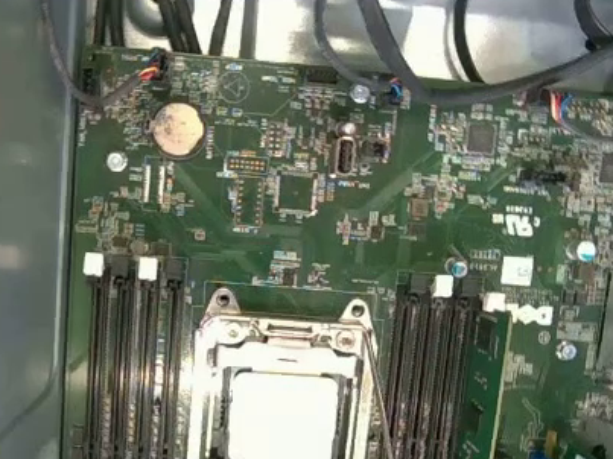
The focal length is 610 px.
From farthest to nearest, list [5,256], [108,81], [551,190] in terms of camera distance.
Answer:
[551,190]
[108,81]
[5,256]

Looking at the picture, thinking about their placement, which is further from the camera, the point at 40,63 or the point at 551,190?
the point at 551,190

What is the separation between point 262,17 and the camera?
26.0cm

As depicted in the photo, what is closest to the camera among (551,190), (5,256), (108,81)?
(5,256)

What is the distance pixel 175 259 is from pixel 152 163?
0.139ft

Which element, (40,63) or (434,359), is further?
(434,359)

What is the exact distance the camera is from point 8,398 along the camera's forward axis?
0.611 ft

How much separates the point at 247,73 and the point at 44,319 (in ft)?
0.409

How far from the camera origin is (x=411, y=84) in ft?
0.730

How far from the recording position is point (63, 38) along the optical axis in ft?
0.713

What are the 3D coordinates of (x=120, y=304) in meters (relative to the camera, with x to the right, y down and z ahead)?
(-0.075, 0.030, 0.239)

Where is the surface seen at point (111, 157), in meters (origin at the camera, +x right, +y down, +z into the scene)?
(-0.078, -0.029, 0.238)

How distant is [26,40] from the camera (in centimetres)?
18.4

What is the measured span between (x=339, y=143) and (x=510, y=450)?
0.508 feet

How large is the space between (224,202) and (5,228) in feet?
0.298

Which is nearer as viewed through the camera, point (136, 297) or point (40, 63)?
point (40, 63)

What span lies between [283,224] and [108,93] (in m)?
0.084

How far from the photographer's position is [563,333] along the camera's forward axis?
0.266 m

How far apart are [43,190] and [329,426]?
14.5 cm

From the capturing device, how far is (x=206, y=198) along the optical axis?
24.5cm

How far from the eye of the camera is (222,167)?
0.806 ft

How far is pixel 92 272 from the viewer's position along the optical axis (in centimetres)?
22.3

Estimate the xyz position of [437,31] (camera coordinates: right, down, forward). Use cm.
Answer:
(5.5, -8.4, 26.7)
